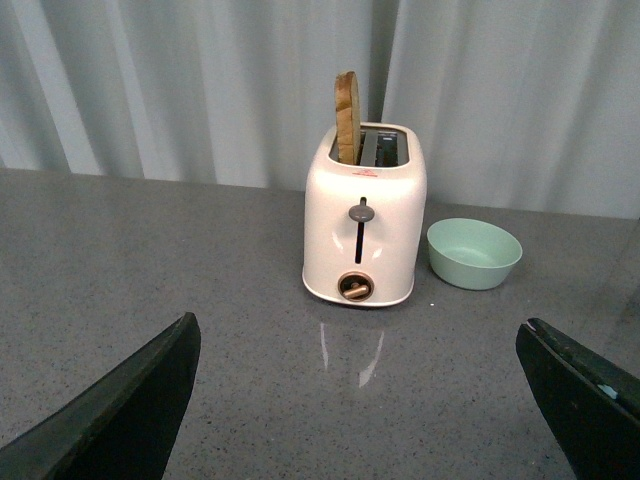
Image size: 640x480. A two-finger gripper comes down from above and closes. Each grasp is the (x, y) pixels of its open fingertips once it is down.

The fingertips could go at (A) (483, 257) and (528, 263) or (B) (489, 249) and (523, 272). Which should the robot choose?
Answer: A

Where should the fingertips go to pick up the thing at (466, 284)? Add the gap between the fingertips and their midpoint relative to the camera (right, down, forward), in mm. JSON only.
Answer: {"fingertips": [[483, 262], [533, 268]], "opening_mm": 62, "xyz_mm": [247, 26, 519]}

